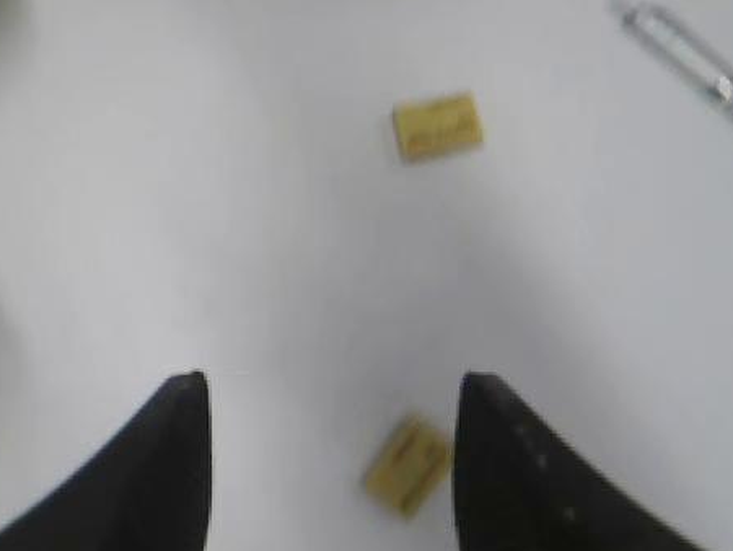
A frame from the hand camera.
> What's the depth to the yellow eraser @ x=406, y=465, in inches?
~11.5 in.
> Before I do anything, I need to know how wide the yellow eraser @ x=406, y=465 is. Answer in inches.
~0.9 in.
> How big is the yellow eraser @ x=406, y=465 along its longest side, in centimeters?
~3.4 cm.
